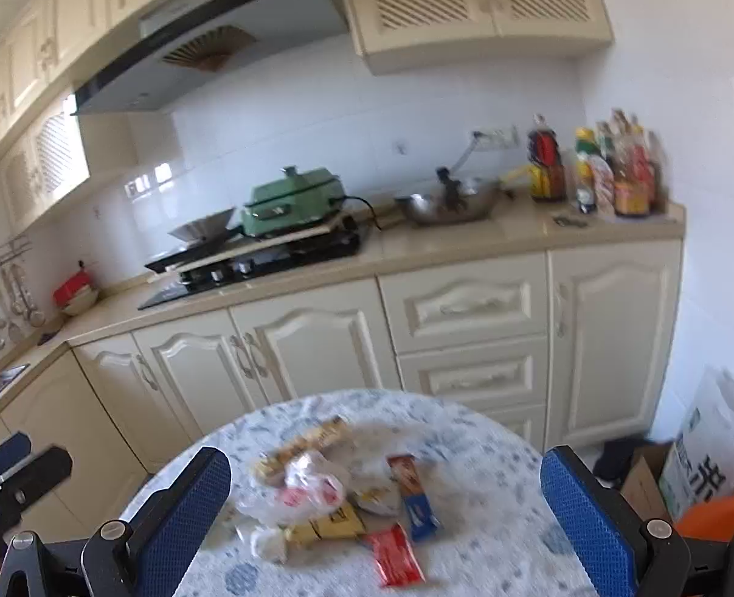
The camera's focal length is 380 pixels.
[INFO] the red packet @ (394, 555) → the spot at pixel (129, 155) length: 169.6 cm.
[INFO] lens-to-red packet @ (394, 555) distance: 27.2 cm.
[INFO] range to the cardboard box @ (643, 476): 70.8 cm.
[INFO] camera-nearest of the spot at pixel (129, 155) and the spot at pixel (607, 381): The spot at pixel (607, 381).
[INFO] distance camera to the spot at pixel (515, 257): 79.0 cm.
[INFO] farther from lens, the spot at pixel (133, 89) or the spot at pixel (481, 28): The spot at pixel (133, 89).
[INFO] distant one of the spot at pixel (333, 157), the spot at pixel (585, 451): The spot at pixel (333, 157).
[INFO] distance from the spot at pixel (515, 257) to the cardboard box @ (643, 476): 67.9 cm.
